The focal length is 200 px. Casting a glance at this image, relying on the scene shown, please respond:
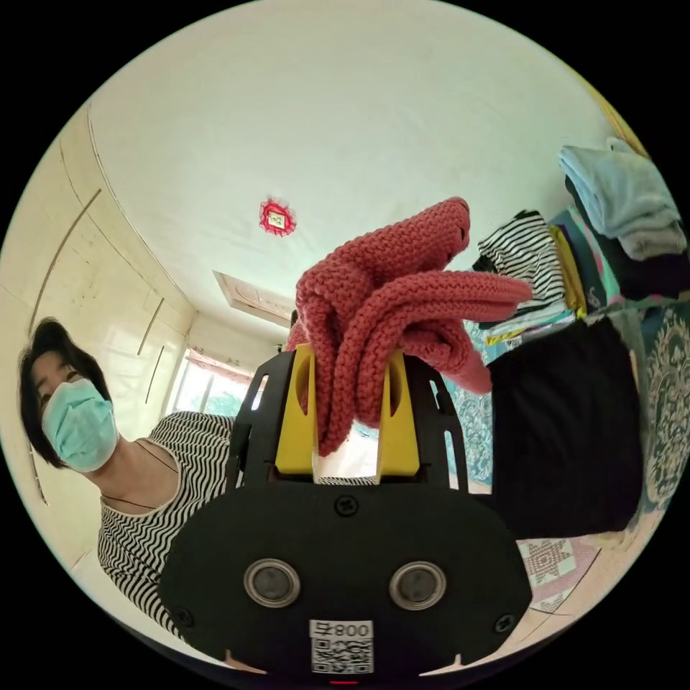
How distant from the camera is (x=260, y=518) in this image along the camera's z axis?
0.040m

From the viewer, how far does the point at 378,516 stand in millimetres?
42

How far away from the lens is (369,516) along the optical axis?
0.138 ft

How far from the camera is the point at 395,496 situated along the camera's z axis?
4.6 centimetres

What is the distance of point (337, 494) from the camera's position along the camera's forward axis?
4.7cm

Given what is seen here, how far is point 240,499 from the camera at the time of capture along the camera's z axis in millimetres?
43

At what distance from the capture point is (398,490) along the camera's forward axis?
0.048m

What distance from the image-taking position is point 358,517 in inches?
1.64

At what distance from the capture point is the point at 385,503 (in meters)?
0.045
